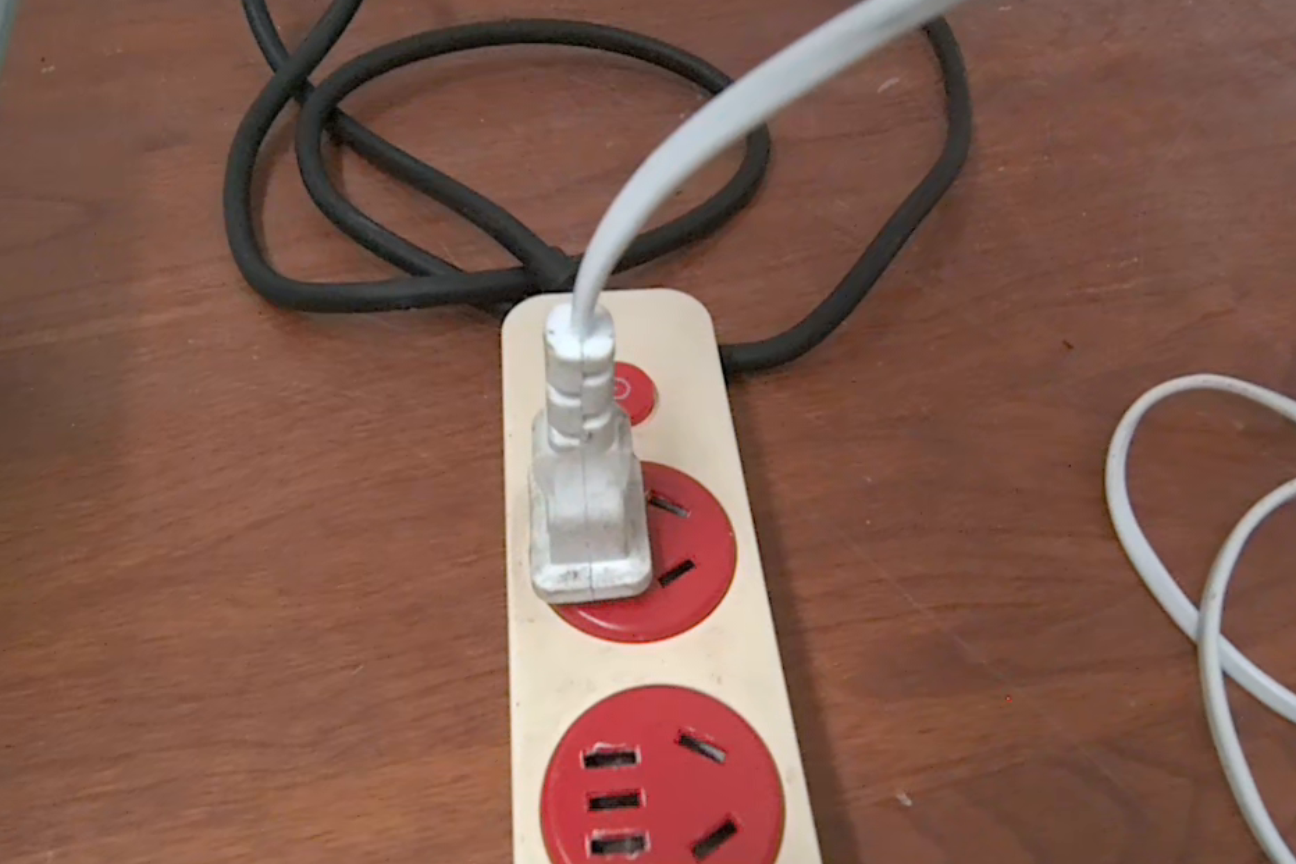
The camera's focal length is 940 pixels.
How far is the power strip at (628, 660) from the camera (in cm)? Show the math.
Real span ≈ 4.7 cm
Opposite edges: (510, 684), (773, 631)
Span in pixels = √((773 − 510)² + (684 − 631)²) = 268 px
Depth = focal length × real span ÷ span in pixels = 940 × 4.7 ÷ 268 = 16.5 cm
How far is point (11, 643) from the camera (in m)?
0.182
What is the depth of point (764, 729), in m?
0.157
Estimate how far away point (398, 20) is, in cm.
30.3
